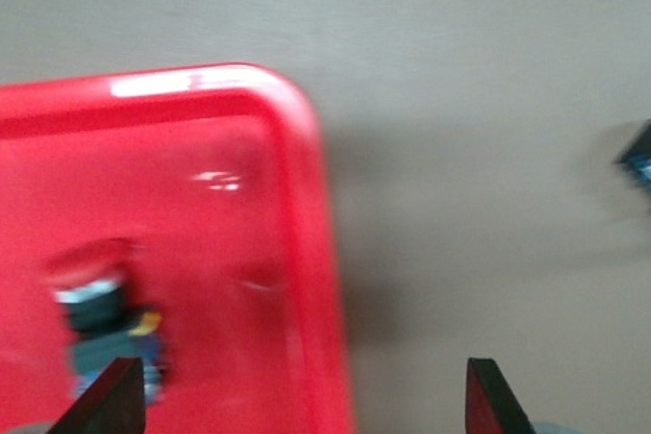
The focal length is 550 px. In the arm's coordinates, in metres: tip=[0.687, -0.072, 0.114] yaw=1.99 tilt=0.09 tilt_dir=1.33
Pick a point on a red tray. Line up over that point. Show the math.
Red tray: at (193, 164)
Going straight down, the gripper lands at: (305, 269)
Error right in the picture ≈ -0.054 m
Error up in the picture ≈ 0.047 m
Picture right, in the arm's axes = (cos(yaw), sin(yaw)) = (cos(1.99), sin(1.99)) = (-0.407, 0.913)
Picture up, in the arm's axes = (-sin(yaw), cos(yaw)) = (-0.913, -0.407)
Move = error right × picture right + error up × picture up = -0.054 × (-0.407, 0.913) + 0.047 × (-0.913, -0.407) = (-0.021, -0.068) m
Target = tip + move = (0.687, -0.072) + (-0.021, -0.068) = (0.666, -0.140) m
Distance to move = √((-0.021)² + (-0.068)²) = 0.071 m
Already lined up (within 0.02 m)? 0.071 ≥ 0.02, so no
